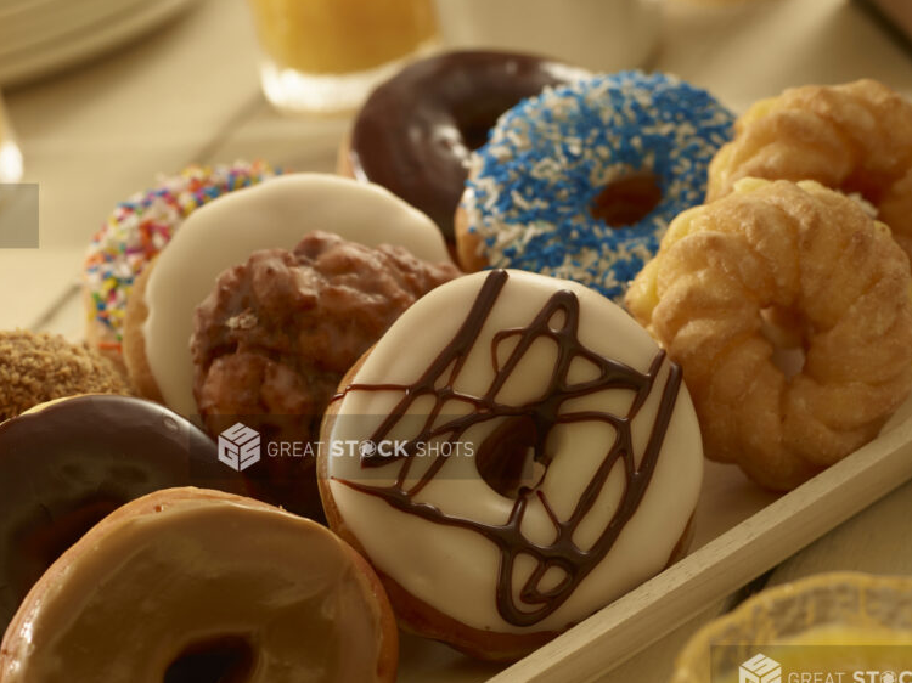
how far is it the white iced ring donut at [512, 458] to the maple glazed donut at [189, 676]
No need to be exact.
10 cm.
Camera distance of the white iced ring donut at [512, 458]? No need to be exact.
52 cm.
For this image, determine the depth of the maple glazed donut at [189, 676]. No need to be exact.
48 cm.
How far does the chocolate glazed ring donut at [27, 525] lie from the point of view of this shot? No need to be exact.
49 cm.
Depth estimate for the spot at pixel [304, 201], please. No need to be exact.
57 cm.
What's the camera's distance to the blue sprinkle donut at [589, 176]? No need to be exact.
60 cm.
